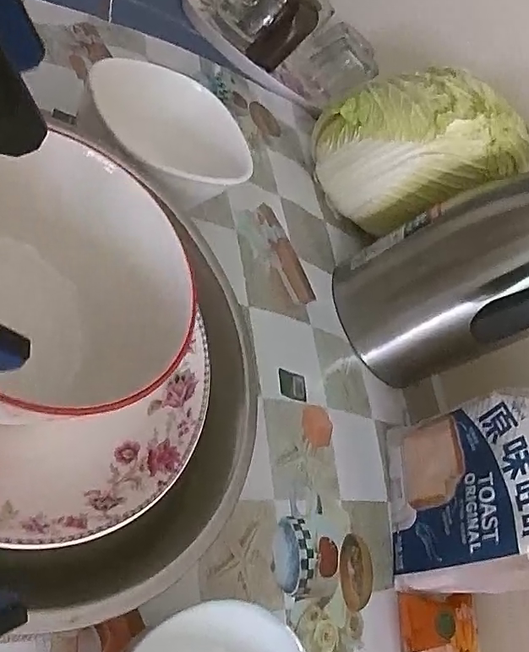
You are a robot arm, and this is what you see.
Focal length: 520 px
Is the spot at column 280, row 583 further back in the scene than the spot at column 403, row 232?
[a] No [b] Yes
[a]
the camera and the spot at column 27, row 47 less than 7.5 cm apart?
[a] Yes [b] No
[b]
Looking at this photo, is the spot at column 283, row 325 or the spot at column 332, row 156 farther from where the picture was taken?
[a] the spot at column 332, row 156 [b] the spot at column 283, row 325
[a]
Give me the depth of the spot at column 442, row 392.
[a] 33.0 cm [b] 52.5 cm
[b]
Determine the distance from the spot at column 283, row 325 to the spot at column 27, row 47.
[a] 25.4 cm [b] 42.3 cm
[a]
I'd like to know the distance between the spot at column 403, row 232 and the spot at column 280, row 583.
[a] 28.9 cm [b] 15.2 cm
[a]
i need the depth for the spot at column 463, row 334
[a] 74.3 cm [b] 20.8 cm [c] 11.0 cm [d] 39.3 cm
[d]
